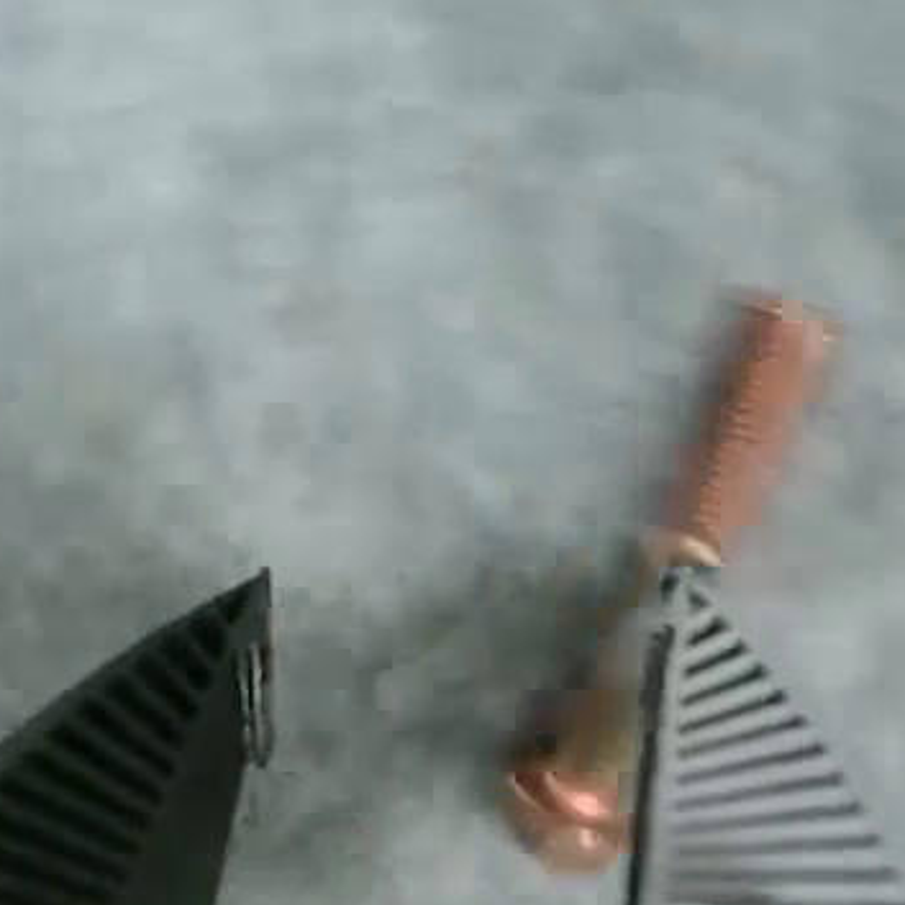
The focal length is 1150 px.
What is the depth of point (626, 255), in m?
0.145
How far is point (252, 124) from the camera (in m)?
0.154
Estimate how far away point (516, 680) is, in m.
0.167
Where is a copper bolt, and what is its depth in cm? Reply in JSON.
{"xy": [570, 790], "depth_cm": 16.5}
